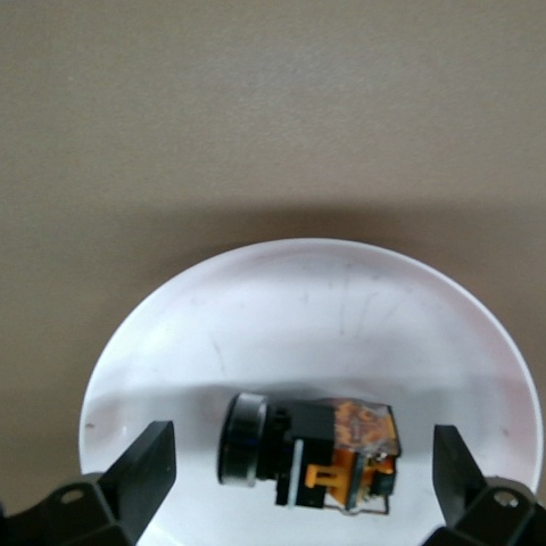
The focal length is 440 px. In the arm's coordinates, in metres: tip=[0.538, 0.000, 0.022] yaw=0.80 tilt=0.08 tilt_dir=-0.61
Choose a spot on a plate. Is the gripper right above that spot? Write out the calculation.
Plate: at (295, 317)
Going straight down, the gripper lands at: (308, 435)
Offset right in the image ≈ -0.006 m
Offset up in the image ≈ 0.038 m
Image right, in the arm's axes = (cos(yaw), sin(yaw)) = (cos(0.80), sin(0.80)) = (0.697, 0.717)
Image up, in the arm's axes = (-sin(yaw), cos(yaw)) = (-0.717, 0.697)
Move = offset right × image right + offset up × image up = -0.006 × (0.697, 0.717) + 0.038 × (-0.717, 0.697) = (-0.031, 0.022) m
Goal = tip + move = (0.538, 0.000) + (-0.031, 0.022) = (0.507, 0.022) m
Distance to move = √((-0.031)² + 0.022²) = 0.038 m
Lined up (within 0.02 m)? 0.038 ≥ 0.02, so no
